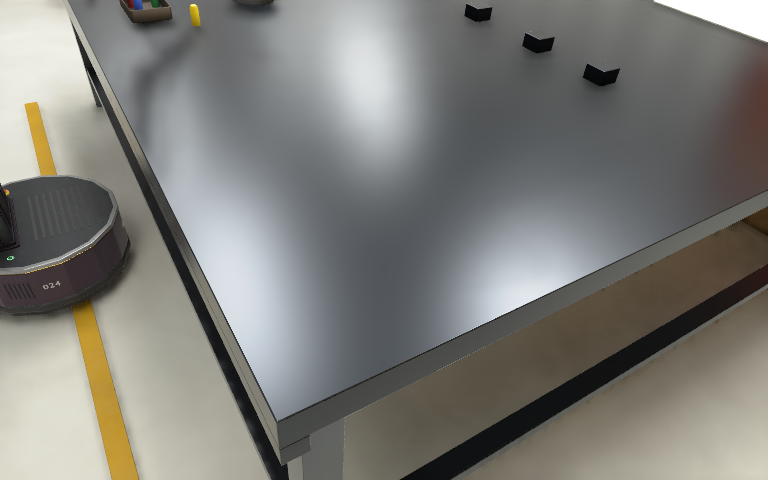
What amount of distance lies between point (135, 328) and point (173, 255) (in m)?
0.284

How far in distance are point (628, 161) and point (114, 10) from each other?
1428mm

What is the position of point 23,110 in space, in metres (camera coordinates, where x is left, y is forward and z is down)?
(1.885, 2.775, -0.677)

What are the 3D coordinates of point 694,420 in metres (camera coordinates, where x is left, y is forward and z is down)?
(-0.960, 1.642, 0.558)

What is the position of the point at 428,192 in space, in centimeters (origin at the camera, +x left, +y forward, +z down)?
(-7.9, 94.2, -8.4)

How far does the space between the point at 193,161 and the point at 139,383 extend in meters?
0.947

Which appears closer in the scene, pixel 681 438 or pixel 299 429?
pixel 299 429

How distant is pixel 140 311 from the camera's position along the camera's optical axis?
1.815m

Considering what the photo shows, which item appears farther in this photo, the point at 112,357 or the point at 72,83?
the point at 72,83

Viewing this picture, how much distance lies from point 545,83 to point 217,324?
1.002 metres

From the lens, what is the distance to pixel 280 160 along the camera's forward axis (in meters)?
0.987

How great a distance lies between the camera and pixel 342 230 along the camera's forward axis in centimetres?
84.6

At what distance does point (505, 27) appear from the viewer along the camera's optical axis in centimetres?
163.9

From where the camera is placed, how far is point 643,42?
5.324 ft

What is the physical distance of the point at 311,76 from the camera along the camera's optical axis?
4.176 feet

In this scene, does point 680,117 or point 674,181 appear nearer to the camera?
point 674,181

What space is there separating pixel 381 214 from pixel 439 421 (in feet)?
3.024

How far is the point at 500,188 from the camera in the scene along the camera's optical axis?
38.07 inches

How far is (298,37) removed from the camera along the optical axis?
1457mm

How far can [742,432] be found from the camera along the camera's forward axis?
1.621m

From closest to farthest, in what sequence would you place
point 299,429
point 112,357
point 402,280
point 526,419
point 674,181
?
point 299,429 < point 402,280 < point 674,181 < point 526,419 < point 112,357

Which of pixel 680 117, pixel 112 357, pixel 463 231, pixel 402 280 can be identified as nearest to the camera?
pixel 402 280

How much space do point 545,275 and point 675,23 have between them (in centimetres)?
146.4
